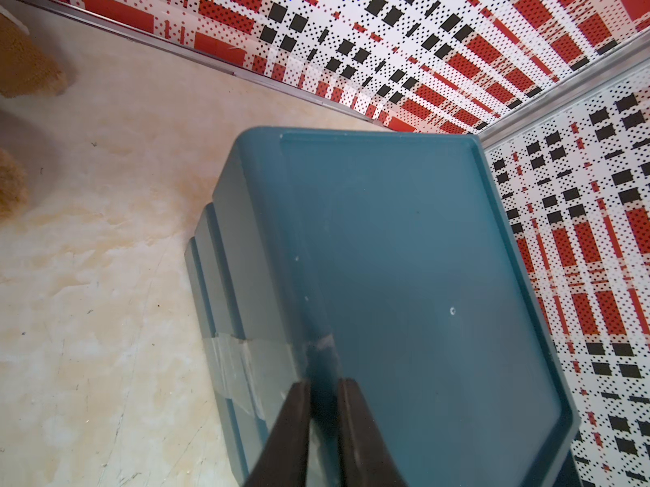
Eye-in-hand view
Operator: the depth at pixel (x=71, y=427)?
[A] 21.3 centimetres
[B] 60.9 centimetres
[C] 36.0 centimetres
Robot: [A]
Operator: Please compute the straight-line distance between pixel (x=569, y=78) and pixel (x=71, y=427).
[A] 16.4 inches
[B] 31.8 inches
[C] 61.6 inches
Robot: [B]
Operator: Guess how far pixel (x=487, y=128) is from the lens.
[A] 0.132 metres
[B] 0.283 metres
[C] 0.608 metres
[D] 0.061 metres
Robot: [C]
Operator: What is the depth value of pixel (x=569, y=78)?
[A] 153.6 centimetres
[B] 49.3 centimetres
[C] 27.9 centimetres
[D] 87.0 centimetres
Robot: [B]
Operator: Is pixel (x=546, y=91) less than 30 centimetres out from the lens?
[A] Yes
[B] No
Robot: [B]
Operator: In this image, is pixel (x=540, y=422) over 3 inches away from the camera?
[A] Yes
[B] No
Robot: [A]
